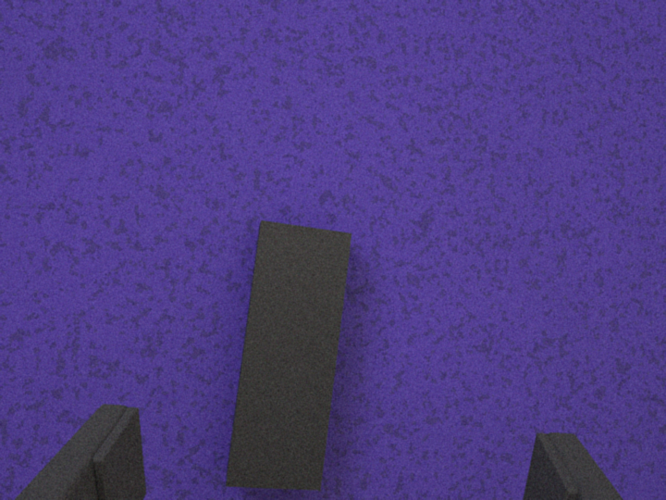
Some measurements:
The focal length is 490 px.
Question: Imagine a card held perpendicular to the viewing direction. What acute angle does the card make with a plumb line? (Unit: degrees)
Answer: around 79°

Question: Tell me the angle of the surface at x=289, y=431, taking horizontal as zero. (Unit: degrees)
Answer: around 0°

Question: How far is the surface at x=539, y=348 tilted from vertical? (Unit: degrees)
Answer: around 90°

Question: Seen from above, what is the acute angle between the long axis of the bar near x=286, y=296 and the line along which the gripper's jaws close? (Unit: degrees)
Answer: around 86°

